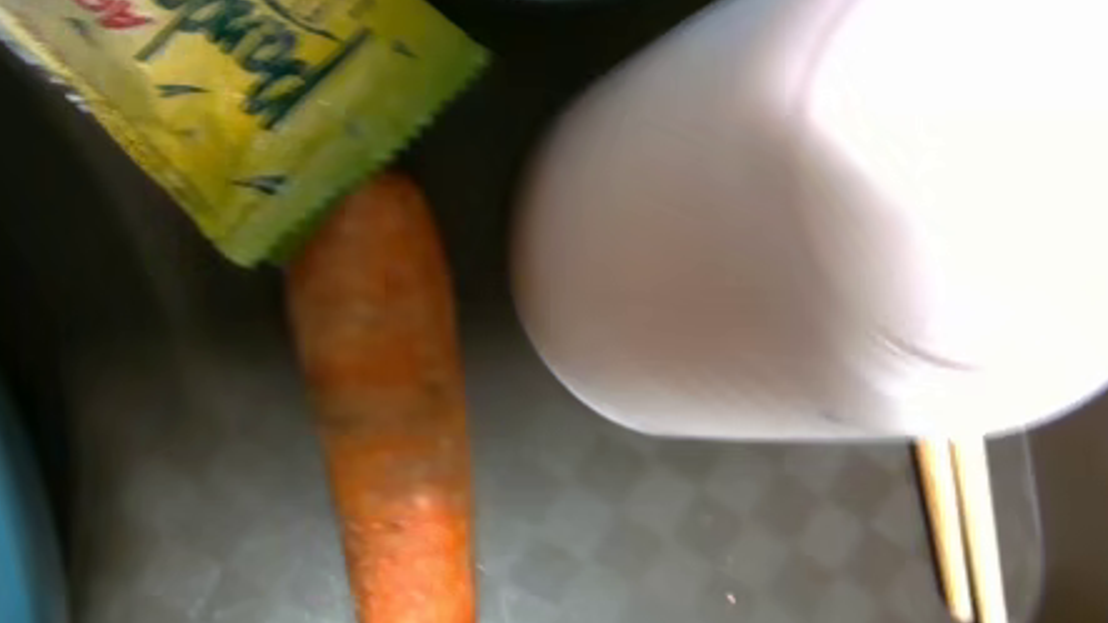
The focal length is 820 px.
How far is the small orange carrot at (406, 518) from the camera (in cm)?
14.4
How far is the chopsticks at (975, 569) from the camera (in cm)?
17.5
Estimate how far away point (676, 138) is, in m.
0.095
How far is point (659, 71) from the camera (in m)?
0.109
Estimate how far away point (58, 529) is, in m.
0.157
